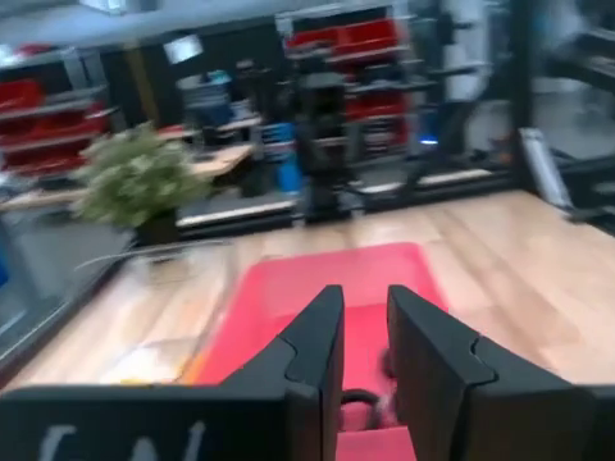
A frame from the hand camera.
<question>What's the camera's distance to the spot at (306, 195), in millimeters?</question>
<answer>About 764 mm.</answer>
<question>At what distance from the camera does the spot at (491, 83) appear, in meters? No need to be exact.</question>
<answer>Roughly 0.71 m from the viewpoint.</answer>
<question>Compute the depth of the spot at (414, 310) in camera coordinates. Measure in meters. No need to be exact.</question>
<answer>Estimated at 0.09 m.</answer>
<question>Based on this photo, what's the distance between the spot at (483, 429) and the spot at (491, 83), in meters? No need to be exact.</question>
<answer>They're about 0.78 m apart.</answer>
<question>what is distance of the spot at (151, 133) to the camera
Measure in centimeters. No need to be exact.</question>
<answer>68 cm or so.</answer>
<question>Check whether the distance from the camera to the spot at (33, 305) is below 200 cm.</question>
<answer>Nope</answer>
